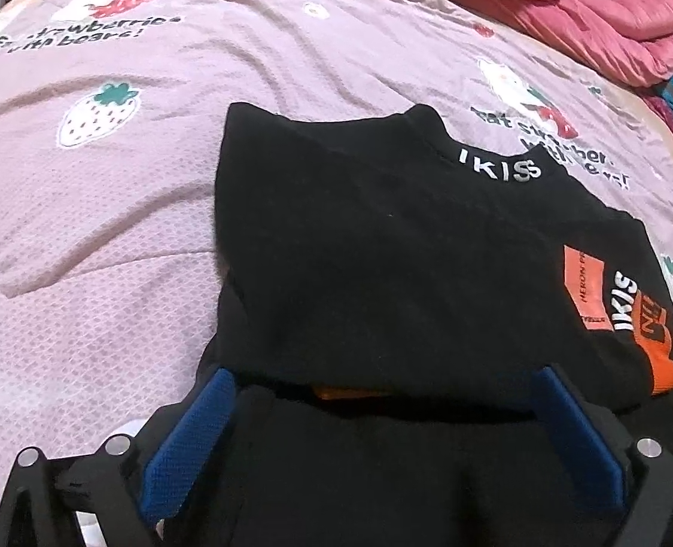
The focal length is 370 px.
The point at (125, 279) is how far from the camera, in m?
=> ~0.159 meters
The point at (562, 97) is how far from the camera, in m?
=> ~0.451 meters
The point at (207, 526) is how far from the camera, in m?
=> ~0.103 meters
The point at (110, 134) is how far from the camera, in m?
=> ~0.202 meters
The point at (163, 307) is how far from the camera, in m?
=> ~0.158 meters
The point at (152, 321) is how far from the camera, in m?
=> ~0.153 meters
